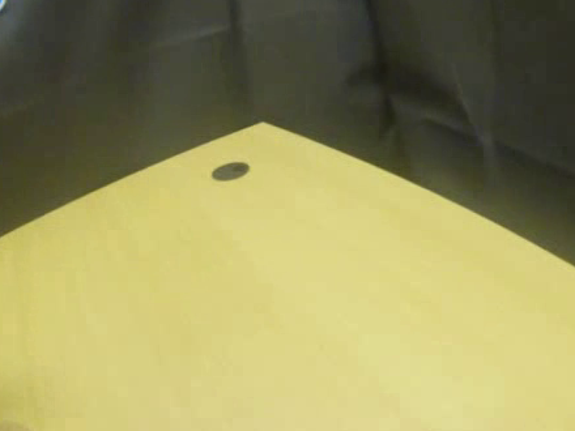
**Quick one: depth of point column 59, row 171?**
Maybe 60.0 centimeters.

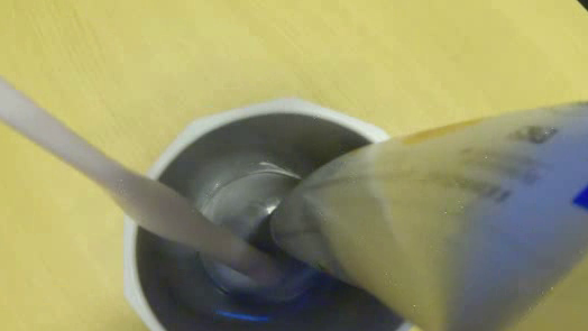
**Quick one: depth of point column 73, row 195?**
Maybe 19.9 centimeters.

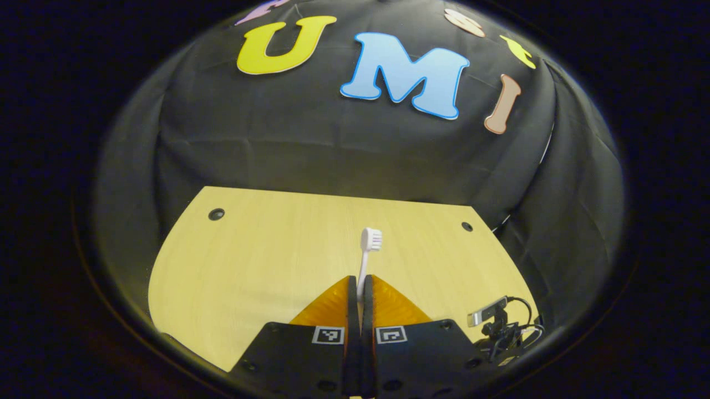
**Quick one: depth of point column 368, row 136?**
Maybe 49.6 centimeters.

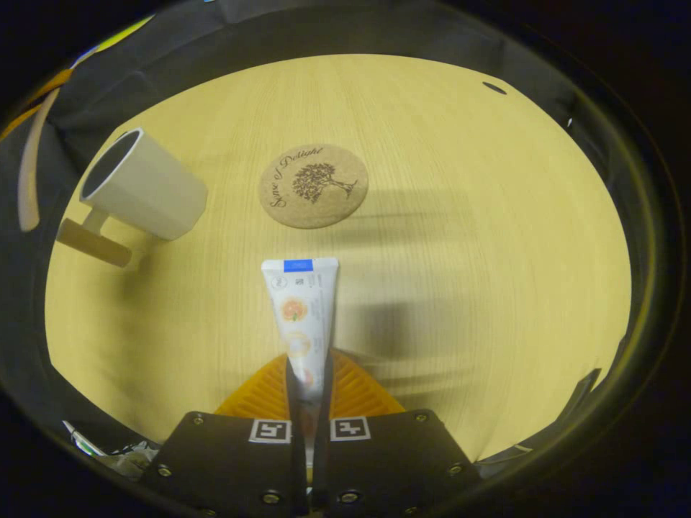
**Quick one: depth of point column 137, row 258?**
Maybe 18.1 centimeters.

